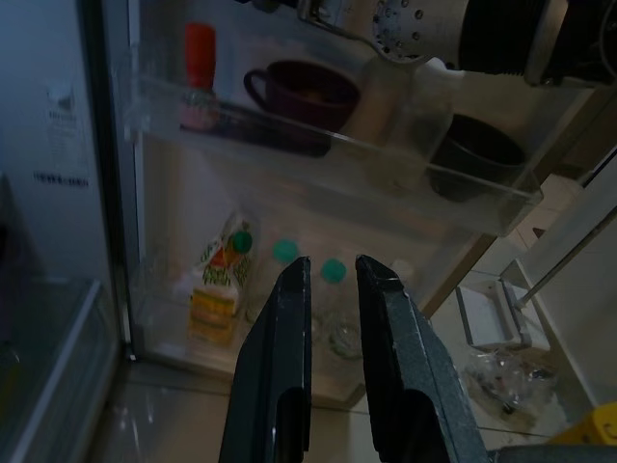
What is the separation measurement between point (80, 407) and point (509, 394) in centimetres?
102.4

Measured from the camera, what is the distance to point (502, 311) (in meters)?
1.219

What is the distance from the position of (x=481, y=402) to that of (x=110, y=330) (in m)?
0.922

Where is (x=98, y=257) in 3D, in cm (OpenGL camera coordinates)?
(-32.1, -4.0, -58.9)

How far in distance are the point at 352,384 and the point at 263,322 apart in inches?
29.68

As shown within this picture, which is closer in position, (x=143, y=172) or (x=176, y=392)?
(x=143, y=172)

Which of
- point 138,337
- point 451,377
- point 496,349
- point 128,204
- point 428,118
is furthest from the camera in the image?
point 496,349

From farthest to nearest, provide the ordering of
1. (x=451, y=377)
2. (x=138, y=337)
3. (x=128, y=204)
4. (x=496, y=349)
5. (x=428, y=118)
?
(x=496, y=349)
(x=138, y=337)
(x=128, y=204)
(x=428, y=118)
(x=451, y=377)

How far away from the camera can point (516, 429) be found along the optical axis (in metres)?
0.998

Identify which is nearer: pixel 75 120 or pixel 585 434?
pixel 75 120

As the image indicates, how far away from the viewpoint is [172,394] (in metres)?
0.827

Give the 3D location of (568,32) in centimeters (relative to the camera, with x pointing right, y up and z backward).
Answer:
(14.9, 11.6, -22.8)

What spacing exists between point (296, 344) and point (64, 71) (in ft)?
1.569

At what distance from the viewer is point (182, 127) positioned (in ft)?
1.419

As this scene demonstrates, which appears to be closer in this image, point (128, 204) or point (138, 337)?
point (128, 204)

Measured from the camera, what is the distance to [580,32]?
0.741 feet

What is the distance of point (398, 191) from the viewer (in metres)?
0.465

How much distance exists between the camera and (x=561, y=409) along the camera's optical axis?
106.8 cm

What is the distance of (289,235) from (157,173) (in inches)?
8.28

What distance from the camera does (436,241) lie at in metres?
0.595

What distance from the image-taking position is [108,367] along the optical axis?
0.753 m

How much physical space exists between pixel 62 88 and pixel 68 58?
0.118 ft

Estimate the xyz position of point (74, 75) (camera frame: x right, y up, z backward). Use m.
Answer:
(-0.257, 0.168, -0.423)
